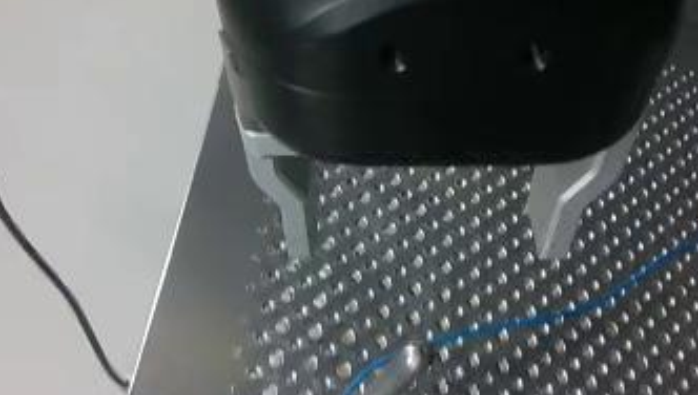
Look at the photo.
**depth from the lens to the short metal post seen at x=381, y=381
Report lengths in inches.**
9.7 in

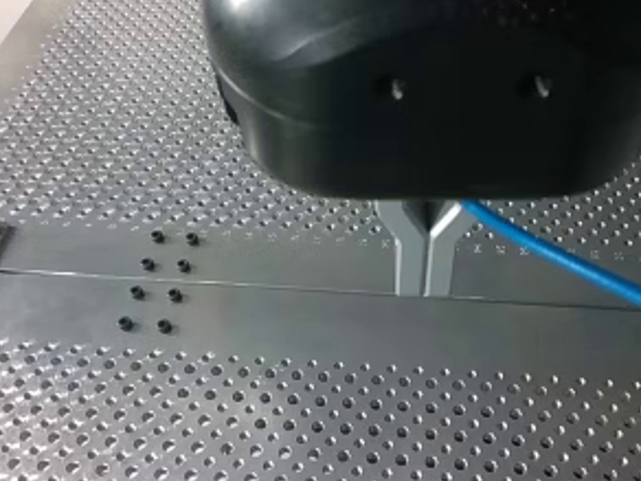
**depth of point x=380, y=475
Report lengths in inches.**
17.4 in

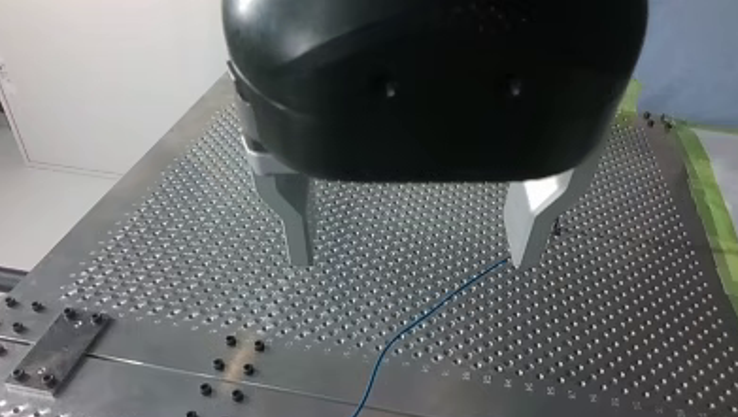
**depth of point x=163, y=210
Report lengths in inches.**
29.4 in

